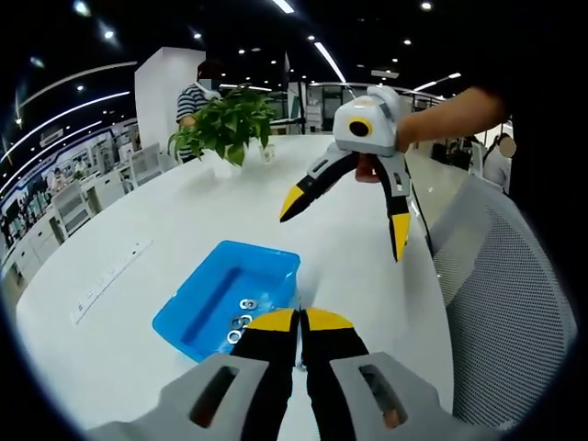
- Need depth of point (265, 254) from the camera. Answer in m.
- about 0.256 meters
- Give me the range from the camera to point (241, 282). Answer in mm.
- about 267 millimeters
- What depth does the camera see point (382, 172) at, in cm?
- about 22.0 centimeters
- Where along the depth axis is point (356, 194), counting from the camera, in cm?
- about 51.7 centimeters
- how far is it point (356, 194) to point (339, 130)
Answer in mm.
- about 329 millimeters
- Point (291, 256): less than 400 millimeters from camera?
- yes
